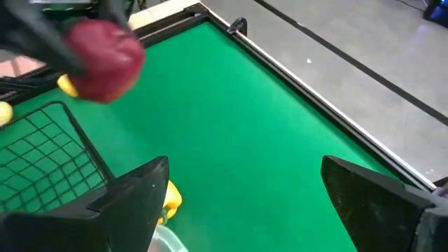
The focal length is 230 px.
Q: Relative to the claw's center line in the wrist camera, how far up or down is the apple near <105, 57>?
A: Up 4.3 cm.
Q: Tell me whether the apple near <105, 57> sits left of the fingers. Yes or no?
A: Yes.
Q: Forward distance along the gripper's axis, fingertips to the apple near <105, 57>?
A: 9.7 cm.
